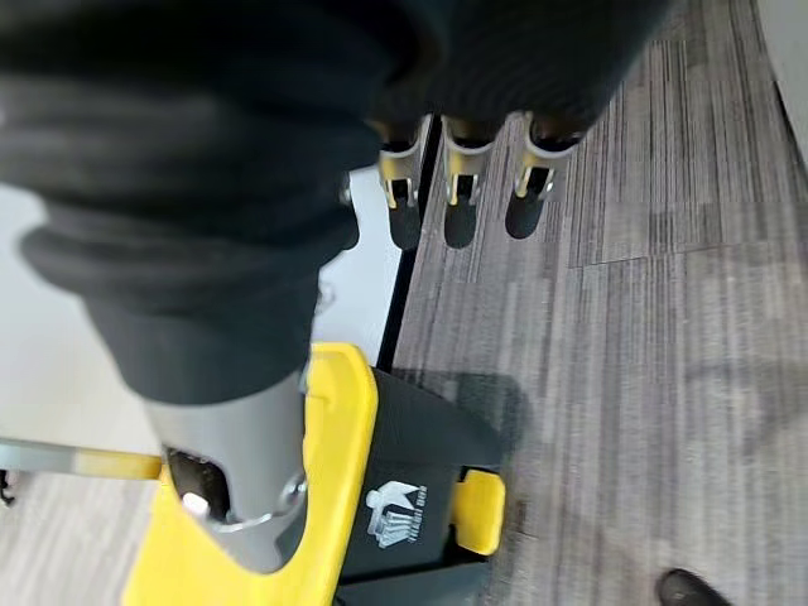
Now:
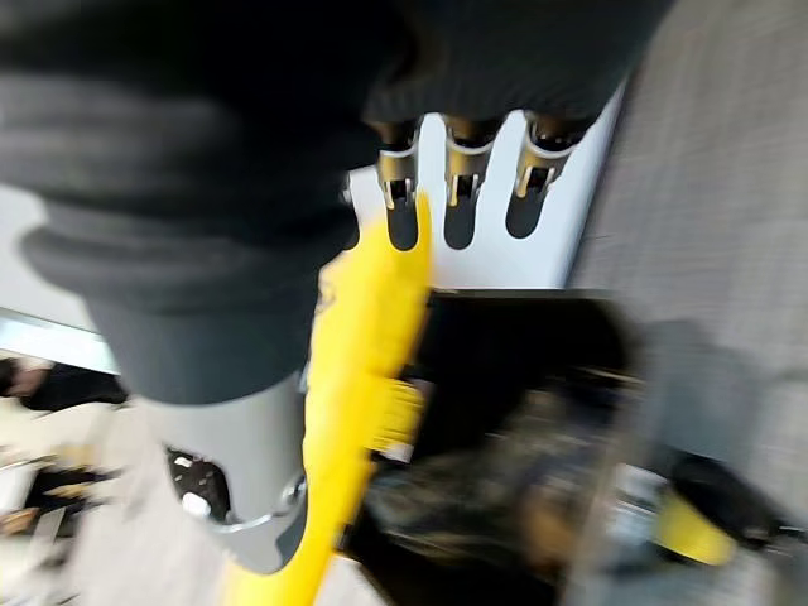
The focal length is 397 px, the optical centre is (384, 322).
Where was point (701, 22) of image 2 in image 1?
hidden
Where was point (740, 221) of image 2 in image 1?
[479, 282]
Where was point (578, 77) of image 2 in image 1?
on the gripper
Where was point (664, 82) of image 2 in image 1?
[439, 179]
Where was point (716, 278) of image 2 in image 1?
[465, 323]
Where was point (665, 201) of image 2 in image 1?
[438, 266]
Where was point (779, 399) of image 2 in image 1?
[499, 408]
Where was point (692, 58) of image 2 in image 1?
hidden
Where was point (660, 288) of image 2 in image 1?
[434, 331]
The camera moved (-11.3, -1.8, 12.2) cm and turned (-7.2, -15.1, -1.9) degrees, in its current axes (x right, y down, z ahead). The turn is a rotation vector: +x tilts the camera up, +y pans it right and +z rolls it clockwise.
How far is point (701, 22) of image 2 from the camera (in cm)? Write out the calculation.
Same point in image 1: hidden, so can't triangulate
Depth by eye ~ 66.3 cm
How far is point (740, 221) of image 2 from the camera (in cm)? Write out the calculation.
Same point in image 1: (479, 282)
Lens distortion: small
Without the rotation = (479, 282) rotated by (7.2, 15.1, 1.9) degrees = (606, 229)
Parallax in x = 606 - 740 = -134 px
Pixels from centre = 606 - 384 = 222 px
Depth = (focal length * move right - pixels from centre * move ahead) / parallax = (397 * (-11.3) - 222 * 12.2) / (-134) = (-4486.1 - 2708.4) / (-134) = -7194.5 / (-134) = 53.7 cm
